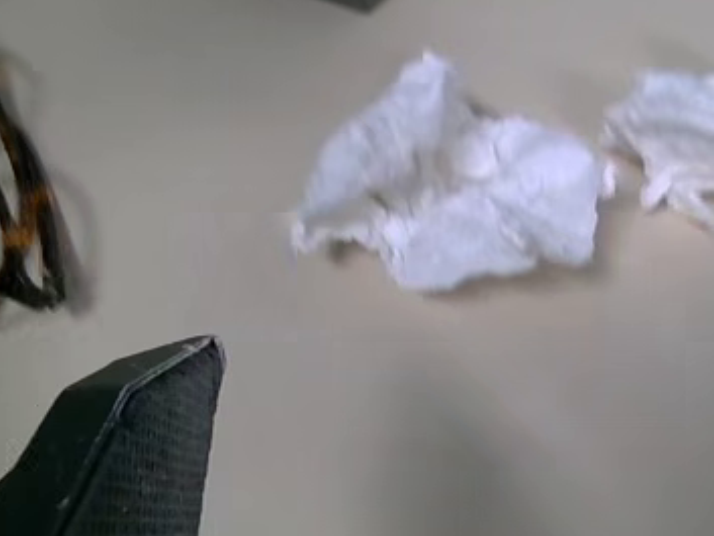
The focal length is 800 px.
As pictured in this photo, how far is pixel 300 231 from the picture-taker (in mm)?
200

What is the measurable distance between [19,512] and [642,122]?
17.8cm

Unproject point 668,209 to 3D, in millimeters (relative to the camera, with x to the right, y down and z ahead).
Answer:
(82, -16, 206)

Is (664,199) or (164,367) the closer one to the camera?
(164,367)

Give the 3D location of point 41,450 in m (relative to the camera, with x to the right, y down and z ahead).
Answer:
(-0.026, 0.015, 0.068)

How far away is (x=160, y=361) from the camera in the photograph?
85mm

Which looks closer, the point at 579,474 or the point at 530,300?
the point at 579,474

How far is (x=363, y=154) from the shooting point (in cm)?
19.6

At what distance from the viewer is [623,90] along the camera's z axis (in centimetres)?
24.0

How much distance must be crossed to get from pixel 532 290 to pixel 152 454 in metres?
0.133

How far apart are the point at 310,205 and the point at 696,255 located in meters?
0.097

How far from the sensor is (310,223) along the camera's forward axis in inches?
7.86

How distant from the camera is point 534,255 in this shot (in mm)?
183

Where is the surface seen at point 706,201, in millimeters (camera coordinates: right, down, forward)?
(93, -18, 206)

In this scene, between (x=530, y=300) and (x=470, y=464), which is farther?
(x=530, y=300)

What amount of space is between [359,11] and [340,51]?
0.076 ft

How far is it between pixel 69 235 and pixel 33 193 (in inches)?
0.77

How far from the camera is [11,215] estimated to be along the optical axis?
227 mm

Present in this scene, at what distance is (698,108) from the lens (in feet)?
0.620

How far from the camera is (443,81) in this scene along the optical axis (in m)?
0.210

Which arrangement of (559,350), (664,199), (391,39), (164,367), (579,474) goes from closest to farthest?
(164,367)
(579,474)
(559,350)
(664,199)
(391,39)

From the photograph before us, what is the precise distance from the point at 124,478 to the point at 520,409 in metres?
0.116

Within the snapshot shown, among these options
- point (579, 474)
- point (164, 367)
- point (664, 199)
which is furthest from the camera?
point (664, 199)
